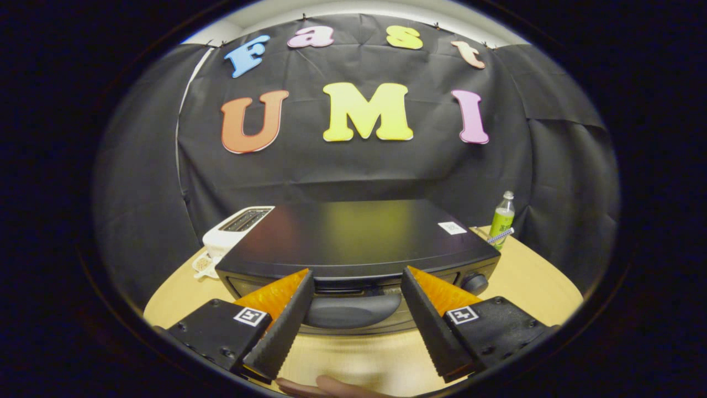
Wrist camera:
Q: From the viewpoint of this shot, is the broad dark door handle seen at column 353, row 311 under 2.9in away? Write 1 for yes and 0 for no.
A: 0
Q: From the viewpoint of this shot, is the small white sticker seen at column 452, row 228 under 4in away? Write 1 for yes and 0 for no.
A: 0
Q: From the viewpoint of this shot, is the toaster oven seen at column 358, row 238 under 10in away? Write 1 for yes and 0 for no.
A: 1
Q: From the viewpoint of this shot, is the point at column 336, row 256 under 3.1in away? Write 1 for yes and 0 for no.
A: 0
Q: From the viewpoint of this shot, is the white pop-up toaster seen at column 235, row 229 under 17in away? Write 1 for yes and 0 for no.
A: 1
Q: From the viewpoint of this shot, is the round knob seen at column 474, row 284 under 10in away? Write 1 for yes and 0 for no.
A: 1
